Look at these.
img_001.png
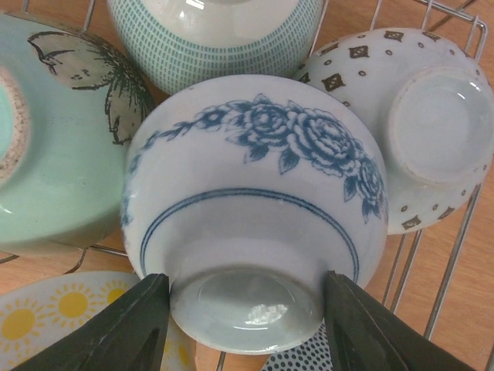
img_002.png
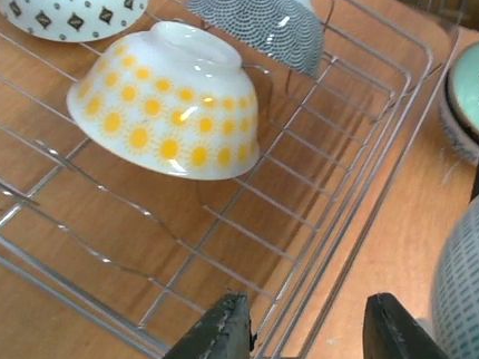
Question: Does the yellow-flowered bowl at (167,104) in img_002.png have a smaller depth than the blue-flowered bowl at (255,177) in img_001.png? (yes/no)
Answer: No.

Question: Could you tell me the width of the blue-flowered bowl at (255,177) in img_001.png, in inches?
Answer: 3.7

